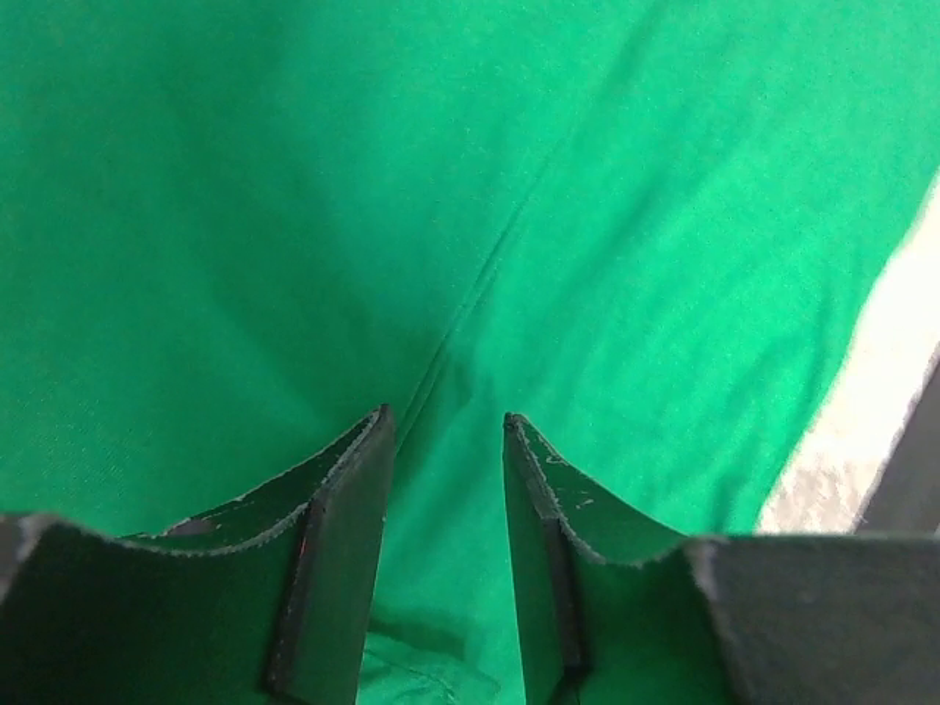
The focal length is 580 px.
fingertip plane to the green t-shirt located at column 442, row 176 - 4.5 centimetres.
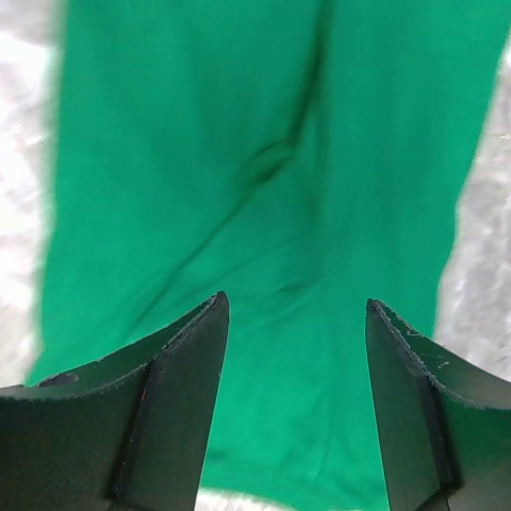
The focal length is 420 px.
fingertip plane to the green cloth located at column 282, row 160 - 9.1 centimetres.
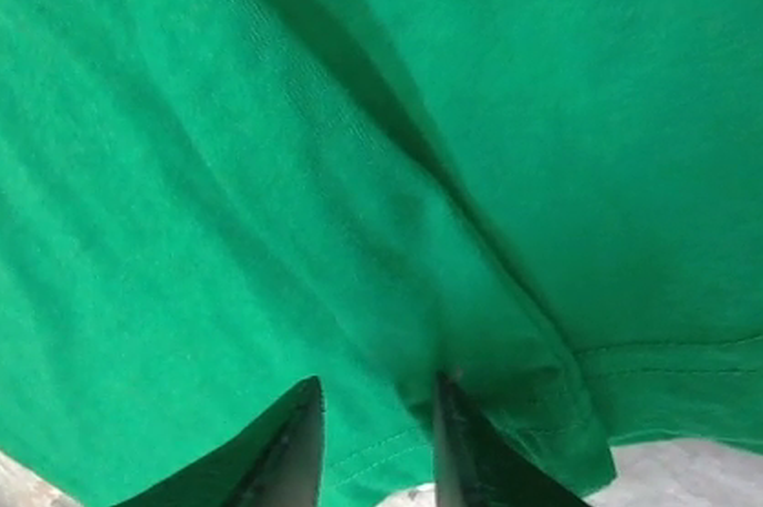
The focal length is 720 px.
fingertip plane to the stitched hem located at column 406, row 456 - 0.8 centimetres.
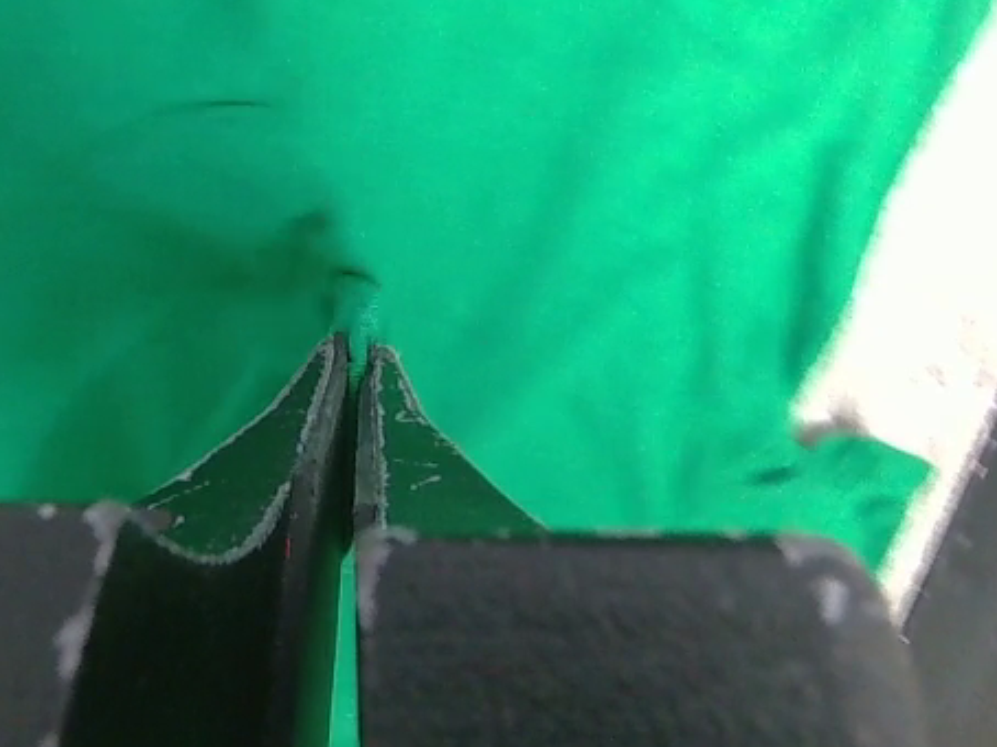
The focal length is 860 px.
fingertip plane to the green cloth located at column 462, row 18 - 9.1 centimetres.
